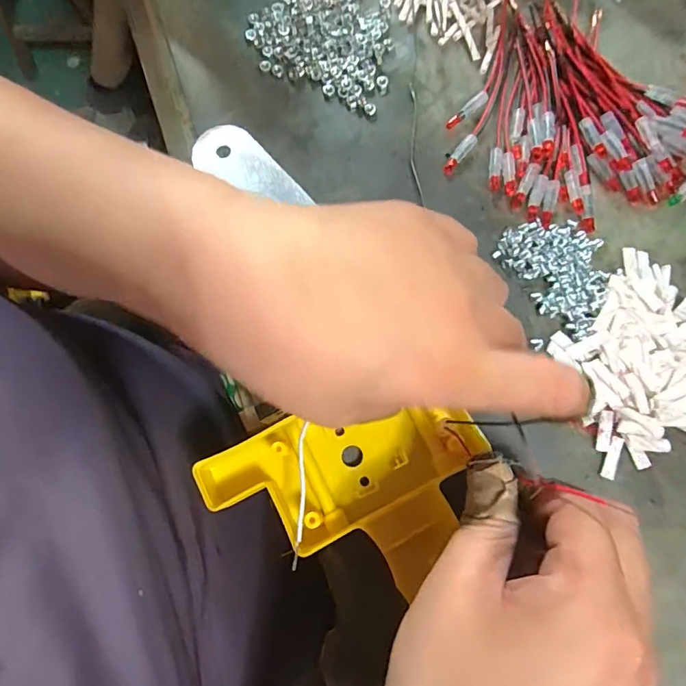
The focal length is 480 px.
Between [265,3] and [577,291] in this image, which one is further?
[265,3]

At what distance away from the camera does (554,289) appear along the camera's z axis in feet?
0.844

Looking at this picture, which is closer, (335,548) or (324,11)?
(335,548)

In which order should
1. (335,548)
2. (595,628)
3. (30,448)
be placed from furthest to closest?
(335,548) → (30,448) → (595,628)

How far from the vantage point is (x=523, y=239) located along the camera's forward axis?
263 mm

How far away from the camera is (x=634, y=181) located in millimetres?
271

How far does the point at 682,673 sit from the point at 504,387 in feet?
0.626

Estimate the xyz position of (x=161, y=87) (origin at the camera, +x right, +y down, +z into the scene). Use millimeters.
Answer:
(-109, -153, 285)

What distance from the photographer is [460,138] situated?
10.93 inches

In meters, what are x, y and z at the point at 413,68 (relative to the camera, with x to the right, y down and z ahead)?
(0.043, -0.167, 0.290)

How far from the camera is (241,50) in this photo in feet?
0.958

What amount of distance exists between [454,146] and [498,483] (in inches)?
7.64

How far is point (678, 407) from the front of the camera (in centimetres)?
24.1

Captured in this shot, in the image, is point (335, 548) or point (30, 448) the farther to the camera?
point (335, 548)

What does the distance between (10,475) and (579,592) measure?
175mm

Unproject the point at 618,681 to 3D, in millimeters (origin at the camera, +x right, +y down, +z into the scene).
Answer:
(75, 92, 130)

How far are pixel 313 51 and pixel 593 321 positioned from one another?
8.76 inches

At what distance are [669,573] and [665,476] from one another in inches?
1.84

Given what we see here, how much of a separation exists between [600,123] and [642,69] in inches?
2.35

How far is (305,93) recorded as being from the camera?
0.285m

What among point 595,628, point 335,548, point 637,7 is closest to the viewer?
point 595,628

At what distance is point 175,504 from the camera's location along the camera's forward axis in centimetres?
24.0

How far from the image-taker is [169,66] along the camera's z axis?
28.6 centimetres
